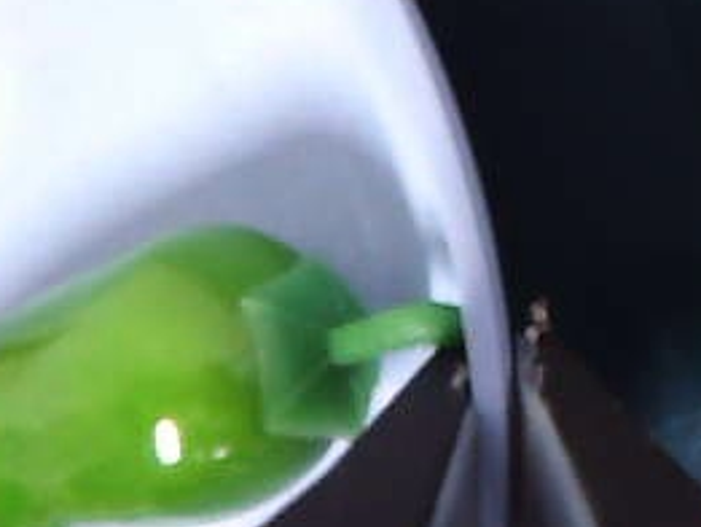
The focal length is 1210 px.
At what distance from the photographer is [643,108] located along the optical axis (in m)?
0.136

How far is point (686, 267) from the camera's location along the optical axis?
5.41 inches

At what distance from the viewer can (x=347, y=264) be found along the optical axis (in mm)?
143

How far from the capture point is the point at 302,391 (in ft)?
0.446

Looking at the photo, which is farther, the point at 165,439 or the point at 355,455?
the point at 165,439

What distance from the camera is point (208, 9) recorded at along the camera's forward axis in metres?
0.145

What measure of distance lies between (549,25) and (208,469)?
0.063m

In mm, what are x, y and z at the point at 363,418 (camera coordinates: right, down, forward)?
(2, 17, 142)

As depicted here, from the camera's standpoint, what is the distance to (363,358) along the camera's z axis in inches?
5.35

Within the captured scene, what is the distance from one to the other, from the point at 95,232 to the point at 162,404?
3.8 cm

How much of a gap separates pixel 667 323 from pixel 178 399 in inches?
2.20

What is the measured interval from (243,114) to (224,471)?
0.041m

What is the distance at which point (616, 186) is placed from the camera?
14.0cm

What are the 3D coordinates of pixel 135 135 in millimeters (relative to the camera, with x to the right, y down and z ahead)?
(-27, -16, 158)

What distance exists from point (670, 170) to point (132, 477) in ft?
0.225

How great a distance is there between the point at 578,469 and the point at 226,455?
4.9 cm

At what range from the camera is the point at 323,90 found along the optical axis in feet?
0.453

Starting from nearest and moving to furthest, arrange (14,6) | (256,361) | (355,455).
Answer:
(355,455), (256,361), (14,6)

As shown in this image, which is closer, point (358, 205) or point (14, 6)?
point (358, 205)

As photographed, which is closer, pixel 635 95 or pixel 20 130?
pixel 635 95

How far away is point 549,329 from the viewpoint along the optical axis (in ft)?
0.439

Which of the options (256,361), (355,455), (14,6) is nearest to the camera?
(355,455)

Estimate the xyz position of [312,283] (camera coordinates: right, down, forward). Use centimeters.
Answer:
(-0.4, 0.2, 13.9)
